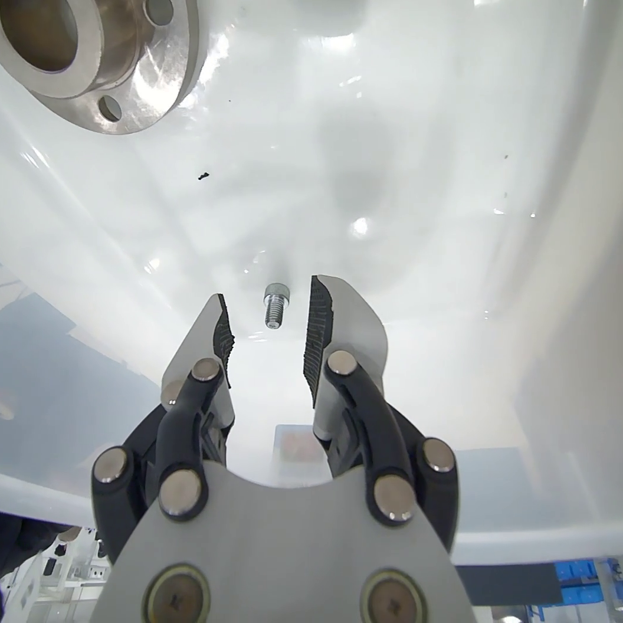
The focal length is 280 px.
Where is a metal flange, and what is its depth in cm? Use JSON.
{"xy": [128, 100], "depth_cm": 7.6}
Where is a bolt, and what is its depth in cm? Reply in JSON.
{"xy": [275, 307], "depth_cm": 13.5}
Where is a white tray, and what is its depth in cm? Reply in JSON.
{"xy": [458, 177], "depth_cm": 9.2}
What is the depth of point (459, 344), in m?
0.161
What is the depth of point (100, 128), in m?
0.083
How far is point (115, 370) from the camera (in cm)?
23.0
